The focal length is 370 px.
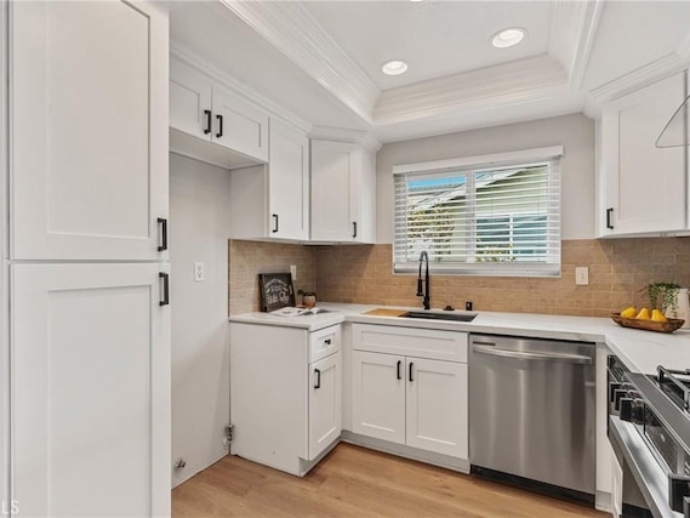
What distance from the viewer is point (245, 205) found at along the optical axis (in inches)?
95.0

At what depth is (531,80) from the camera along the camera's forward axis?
2.30 m

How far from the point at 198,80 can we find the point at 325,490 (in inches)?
90.6

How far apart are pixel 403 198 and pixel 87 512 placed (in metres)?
2.72

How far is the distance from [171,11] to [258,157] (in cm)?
91

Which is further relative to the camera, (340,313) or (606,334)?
(340,313)

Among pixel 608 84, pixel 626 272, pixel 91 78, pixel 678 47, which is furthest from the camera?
pixel 626 272

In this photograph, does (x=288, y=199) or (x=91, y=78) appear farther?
(x=288, y=199)

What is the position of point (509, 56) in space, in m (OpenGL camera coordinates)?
(0.99, 1.22, -2.23)

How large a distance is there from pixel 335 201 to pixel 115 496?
7.12ft

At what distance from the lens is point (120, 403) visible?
3.80 ft

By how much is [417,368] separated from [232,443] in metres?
1.33

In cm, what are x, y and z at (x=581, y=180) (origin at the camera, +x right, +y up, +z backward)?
(161, 54, -255)

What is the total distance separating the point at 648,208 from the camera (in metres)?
1.99

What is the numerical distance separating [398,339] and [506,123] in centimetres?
174

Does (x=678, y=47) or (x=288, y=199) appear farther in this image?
(x=288, y=199)

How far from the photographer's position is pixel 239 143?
2.08 metres

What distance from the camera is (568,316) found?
255cm

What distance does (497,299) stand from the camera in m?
2.76

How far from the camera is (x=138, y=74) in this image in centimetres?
122

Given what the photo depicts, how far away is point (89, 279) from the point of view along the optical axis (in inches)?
42.3

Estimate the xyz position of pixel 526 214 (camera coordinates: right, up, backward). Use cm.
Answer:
(133, 33, -271)

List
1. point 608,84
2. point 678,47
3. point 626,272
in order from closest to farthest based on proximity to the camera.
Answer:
point 678,47 → point 608,84 → point 626,272
